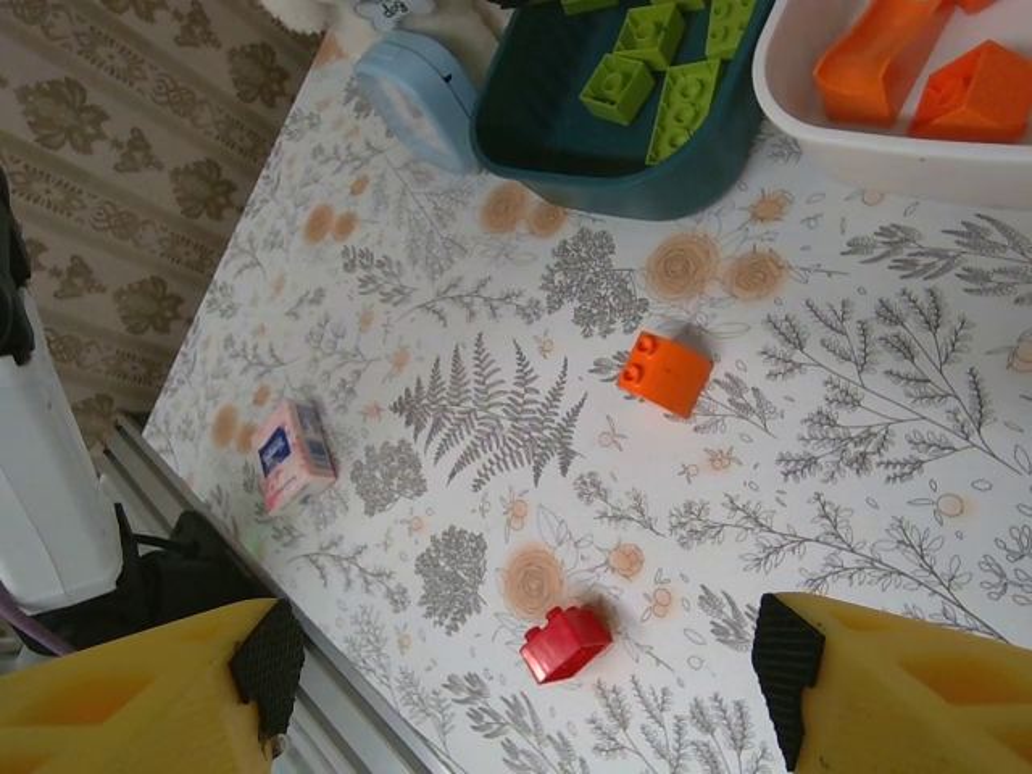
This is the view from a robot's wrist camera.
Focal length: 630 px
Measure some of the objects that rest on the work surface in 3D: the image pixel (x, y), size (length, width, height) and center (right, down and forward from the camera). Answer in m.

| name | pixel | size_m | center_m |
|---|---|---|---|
| red toy block | [571, 637] | [0.034, 0.025, 0.031] | [0.026, 0.127, 0.312] |

